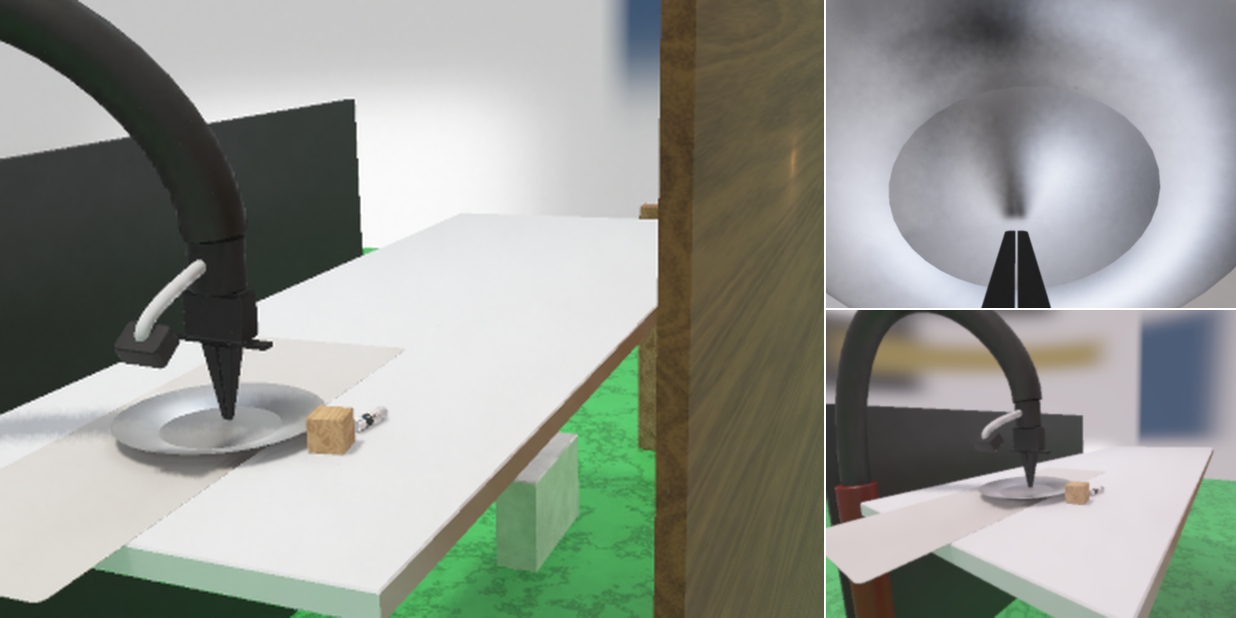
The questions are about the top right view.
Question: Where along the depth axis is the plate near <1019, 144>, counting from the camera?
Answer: The depth is 0.128 metres.

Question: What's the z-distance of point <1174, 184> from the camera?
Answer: I'd estimate 0.142 metres.

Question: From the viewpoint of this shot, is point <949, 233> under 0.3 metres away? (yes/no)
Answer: Yes.

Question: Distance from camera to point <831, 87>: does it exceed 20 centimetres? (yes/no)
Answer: No.

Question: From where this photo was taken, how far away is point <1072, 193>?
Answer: About 0.144 metres.

